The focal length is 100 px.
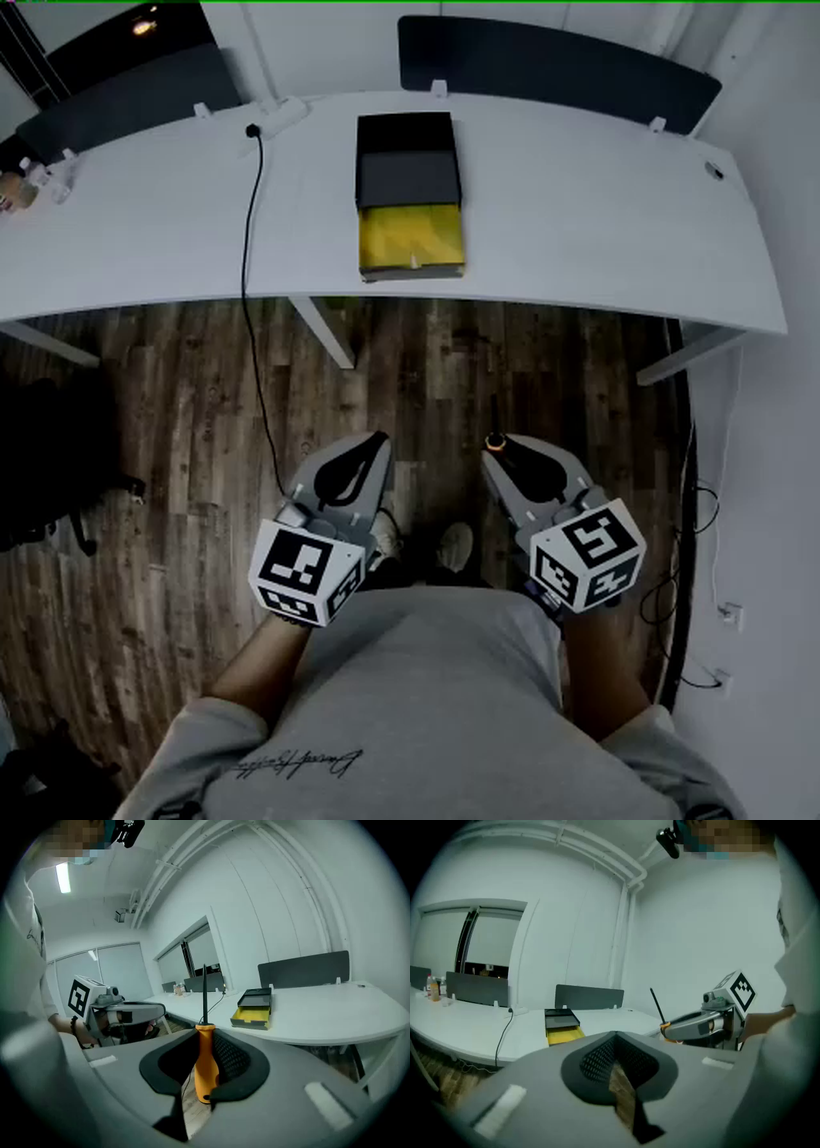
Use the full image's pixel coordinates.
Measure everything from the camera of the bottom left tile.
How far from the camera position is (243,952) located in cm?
98.6

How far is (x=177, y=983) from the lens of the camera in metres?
2.27

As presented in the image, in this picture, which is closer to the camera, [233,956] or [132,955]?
[233,956]

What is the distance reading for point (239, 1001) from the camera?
0.62m

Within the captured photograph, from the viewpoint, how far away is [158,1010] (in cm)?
16.5

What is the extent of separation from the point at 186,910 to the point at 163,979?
6.708 feet

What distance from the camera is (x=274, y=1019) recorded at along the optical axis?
1.424ft

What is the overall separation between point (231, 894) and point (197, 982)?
4.111 feet

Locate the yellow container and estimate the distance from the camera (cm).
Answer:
(254,1012), 55.8 cm

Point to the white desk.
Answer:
[327, 1015]

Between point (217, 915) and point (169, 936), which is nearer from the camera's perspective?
point (217, 915)

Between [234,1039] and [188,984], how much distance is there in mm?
1626

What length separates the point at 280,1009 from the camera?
0.49m

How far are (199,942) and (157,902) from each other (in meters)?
1.75

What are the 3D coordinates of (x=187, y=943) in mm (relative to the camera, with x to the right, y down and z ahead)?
(-373, -739, 1793)

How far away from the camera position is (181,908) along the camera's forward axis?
1.40 meters

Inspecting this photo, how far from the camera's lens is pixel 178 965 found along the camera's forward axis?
2075 millimetres

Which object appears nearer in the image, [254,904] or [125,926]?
[254,904]

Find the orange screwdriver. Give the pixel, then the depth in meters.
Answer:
[205,1066], 0.100 meters

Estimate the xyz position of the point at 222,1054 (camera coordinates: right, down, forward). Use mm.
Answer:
(17, 73, 84)
